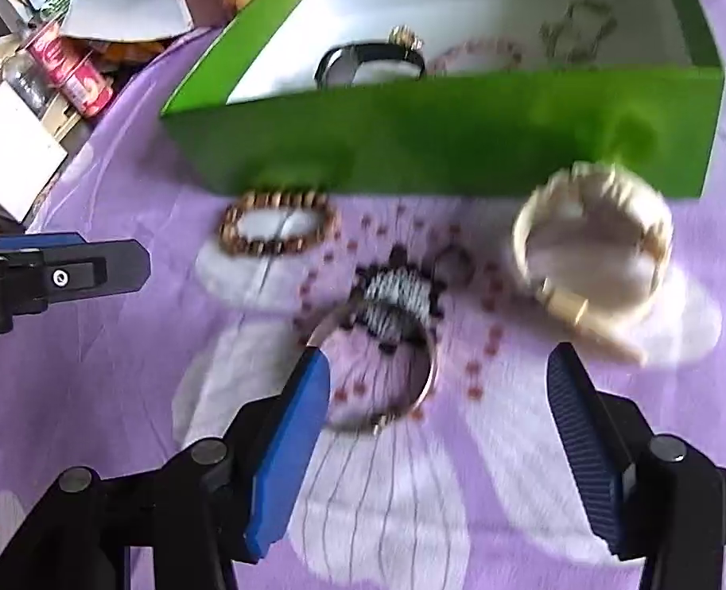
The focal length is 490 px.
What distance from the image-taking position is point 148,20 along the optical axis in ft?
1.415

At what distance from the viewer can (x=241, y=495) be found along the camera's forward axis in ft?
0.254

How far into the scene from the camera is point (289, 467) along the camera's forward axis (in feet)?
0.304

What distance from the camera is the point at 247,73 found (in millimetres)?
304

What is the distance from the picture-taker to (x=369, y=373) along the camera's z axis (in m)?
0.206

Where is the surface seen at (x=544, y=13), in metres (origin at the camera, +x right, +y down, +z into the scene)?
(0.121, -0.194, 0.281)

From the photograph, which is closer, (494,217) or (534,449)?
(534,449)

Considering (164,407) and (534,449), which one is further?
(164,407)

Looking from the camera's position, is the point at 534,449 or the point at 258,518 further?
the point at 534,449

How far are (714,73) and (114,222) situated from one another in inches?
15.13

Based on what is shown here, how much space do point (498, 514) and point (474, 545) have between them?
1.4 centimetres

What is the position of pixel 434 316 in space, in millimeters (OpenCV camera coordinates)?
(30, 9, 208)

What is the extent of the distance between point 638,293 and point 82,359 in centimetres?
31.5

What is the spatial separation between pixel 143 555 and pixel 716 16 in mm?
471

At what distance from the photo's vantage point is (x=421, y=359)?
20.1 cm

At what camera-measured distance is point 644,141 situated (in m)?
0.161

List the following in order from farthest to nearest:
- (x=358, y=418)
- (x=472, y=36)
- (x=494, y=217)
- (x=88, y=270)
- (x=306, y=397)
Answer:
(x=472, y=36), (x=494, y=217), (x=358, y=418), (x=88, y=270), (x=306, y=397)

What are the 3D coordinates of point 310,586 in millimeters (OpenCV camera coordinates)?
(-25, 115, 169)

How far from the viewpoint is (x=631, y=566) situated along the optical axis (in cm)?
13.0

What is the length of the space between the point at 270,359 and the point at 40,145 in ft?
1.385

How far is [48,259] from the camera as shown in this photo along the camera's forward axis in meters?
0.134

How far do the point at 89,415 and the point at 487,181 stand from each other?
0.259m

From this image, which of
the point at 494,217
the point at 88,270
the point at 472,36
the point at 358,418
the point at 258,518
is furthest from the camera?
the point at 472,36
